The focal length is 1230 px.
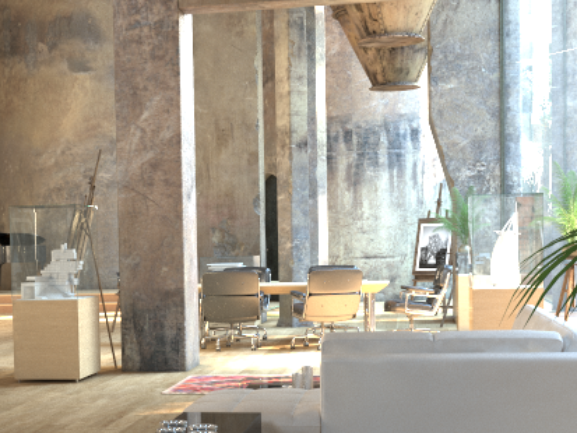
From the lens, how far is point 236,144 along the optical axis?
1827 cm

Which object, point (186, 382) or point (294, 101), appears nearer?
point (186, 382)

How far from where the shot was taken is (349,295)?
13.4m

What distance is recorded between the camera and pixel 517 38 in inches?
1007

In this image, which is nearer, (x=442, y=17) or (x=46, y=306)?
(x=46, y=306)

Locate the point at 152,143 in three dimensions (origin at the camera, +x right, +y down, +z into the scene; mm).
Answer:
(-1246, -673, 11318)

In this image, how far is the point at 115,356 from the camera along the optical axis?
1293 cm

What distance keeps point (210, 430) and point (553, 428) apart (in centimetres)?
176

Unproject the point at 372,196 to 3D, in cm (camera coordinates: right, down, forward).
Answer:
(161, -37, 2455)

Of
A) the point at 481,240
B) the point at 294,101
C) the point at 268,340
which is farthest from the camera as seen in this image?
the point at 481,240

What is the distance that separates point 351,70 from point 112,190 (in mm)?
5333

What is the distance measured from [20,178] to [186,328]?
49.7 feet

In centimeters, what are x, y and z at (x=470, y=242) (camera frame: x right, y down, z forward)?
(196, 30, 1381)

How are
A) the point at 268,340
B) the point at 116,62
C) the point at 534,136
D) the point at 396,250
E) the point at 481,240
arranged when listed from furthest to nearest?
the point at 481,240
the point at 534,136
the point at 396,250
the point at 268,340
the point at 116,62

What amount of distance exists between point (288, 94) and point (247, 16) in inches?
66.3

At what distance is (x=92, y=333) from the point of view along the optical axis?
1090cm

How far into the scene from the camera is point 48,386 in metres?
10.2

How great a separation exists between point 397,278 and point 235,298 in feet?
37.8

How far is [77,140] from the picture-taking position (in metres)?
25.1

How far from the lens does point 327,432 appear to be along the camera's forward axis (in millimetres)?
5761

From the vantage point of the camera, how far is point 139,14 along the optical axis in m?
11.4

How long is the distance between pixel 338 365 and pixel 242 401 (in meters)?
0.65
